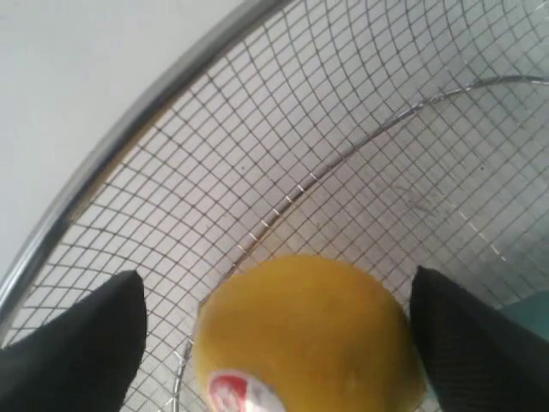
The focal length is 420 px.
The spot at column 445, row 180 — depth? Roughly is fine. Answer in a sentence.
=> The estimated depth of the spot at column 445, row 180 from the camera is 18 cm.
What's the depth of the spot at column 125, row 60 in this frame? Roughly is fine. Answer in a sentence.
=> Along the camera's viewing axis, the spot at column 125, row 60 is 18 cm out.
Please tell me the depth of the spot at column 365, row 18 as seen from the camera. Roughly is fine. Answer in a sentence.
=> The range from the camera to the spot at column 365, row 18 is 16 cm.
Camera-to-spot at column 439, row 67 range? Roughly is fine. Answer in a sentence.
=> The distance between the camera and the spot at column 439, row 67 comes out to 17 cm.
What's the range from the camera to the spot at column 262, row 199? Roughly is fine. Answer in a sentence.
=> The camera is separated from the spot at column 262, row 199 by 17 cm.
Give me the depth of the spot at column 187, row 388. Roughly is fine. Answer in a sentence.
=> The photo places the spot at column 187, row 388 at a depth of 17 cm.
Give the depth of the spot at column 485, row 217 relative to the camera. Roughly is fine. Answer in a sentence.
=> From where the picture was taken, the spot at column 485, row 217 is about 18 cm away.
